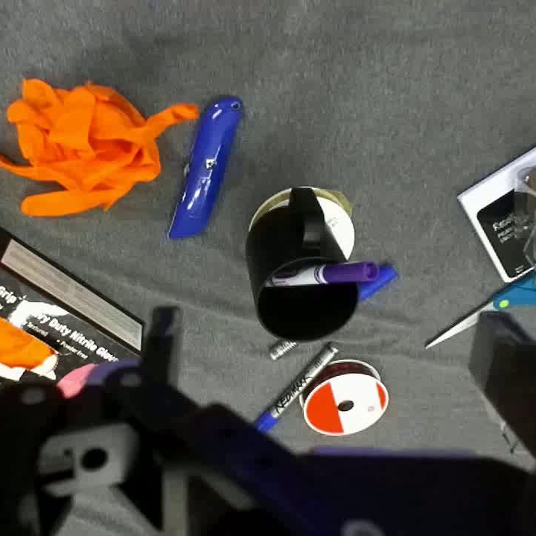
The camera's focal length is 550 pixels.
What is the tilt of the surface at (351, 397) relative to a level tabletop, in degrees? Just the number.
11

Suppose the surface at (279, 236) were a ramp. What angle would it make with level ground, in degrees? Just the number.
87

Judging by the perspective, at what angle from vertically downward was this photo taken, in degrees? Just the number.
33

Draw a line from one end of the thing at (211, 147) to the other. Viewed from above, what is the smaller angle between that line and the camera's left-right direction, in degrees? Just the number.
70

